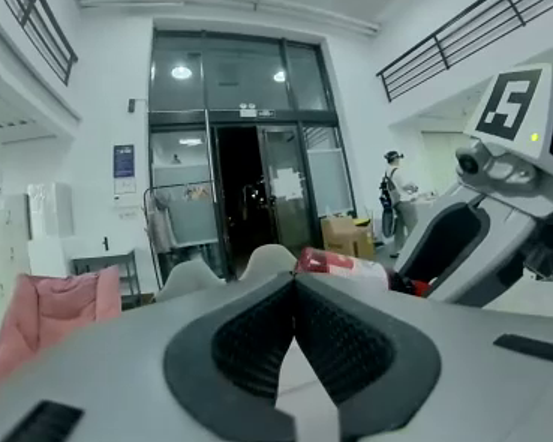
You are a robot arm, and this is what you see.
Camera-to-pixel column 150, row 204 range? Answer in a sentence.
In this image, the depth of pixel column 150, row 204 is roughly 3.08 m.

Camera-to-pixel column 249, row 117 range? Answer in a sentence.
In this image, the depth of pixel column 249, row 117 is roughly 3.78 m.

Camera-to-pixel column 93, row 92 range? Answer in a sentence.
In this image, the depth of pixel column 93, row 92 is roughly 2.58 m.

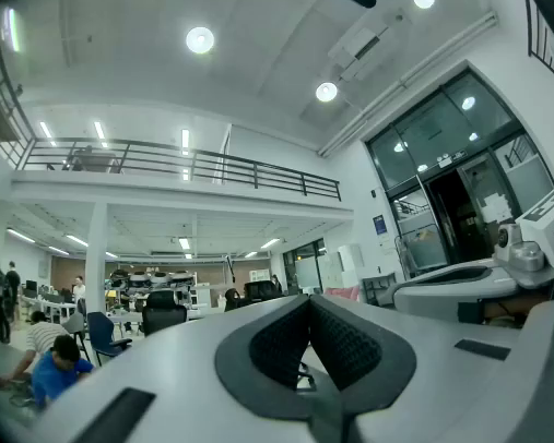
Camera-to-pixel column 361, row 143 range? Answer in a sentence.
In this image, the depth of pixel column 361, row 143 is roughly 4.24 m.

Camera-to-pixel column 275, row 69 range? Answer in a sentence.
In this image, the depth of pixel column 275, row 69 is roughly 3.46 m.

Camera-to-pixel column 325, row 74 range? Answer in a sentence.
In this image, the depth of pixel column 325, row 74 is roughly 3.47 m.

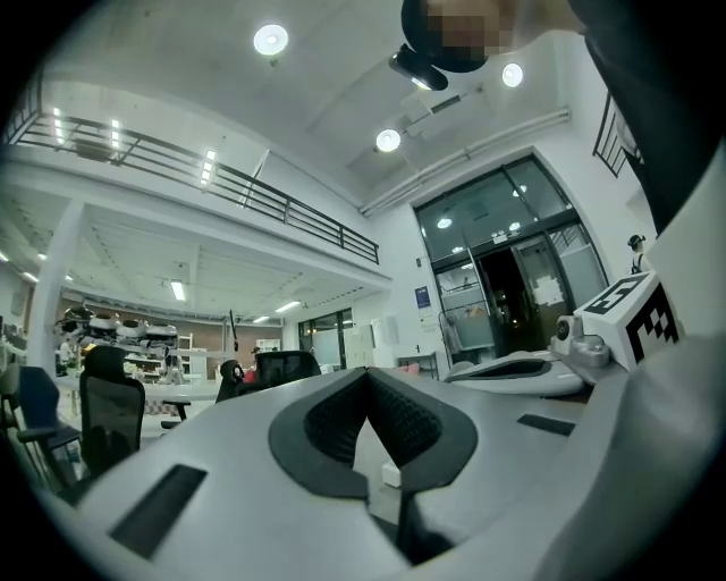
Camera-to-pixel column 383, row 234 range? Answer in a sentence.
In this image, the depth of pixel column 383, row 234 is roughly 4.88 m.

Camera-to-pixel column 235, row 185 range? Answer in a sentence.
In this image, the depth of pixel column 235, row 185 is roughly 2.14 m.

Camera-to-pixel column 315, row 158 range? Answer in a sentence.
In this image, the depth of pixel column 315, row 158 is roughly 3.61 m.

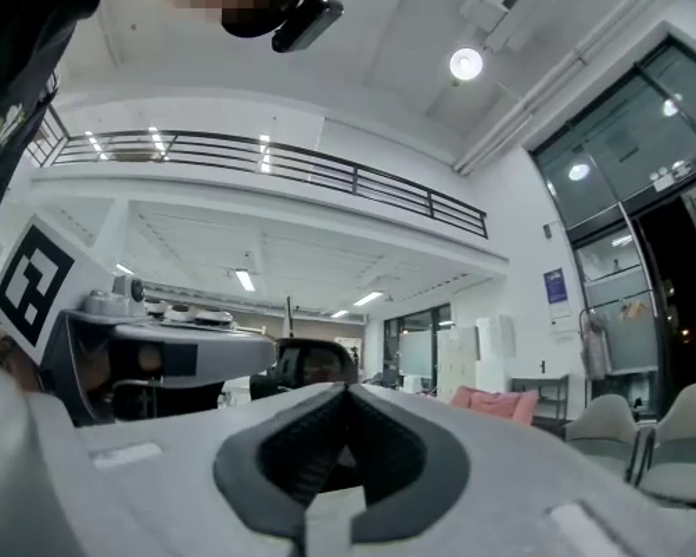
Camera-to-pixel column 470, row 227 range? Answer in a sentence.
In this image, the depth of pixel column 470, row 227 is roughly 3.58 m.

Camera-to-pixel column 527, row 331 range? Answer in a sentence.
In this image, the depth of pixel column 527, row 331 is roughly 2.66 m.

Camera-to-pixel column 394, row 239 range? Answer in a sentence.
In this image, the depth of pixel column 394, row 239 is roughly 2.58 m.

